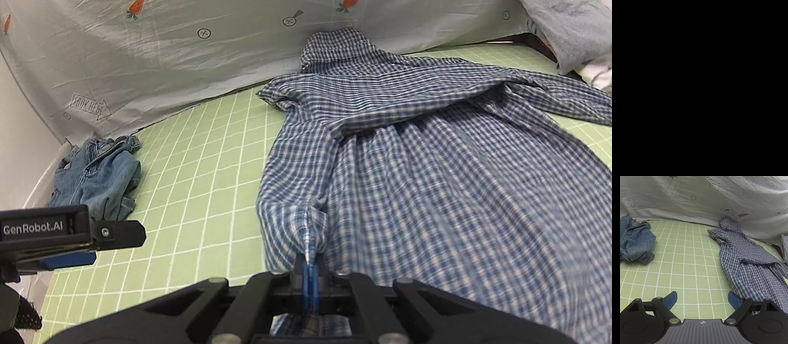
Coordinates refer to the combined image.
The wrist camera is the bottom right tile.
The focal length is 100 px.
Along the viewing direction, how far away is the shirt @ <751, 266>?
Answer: approx. 38.0 cm
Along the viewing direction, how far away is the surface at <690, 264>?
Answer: approx. 32.4 cm
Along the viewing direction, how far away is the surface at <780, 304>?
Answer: approx. 26.0 cm
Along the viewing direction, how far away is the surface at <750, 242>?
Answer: approx. 57.3 cm
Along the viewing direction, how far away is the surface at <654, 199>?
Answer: approx. 43.1 cm
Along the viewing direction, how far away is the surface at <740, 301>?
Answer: approx. 9.5 cm
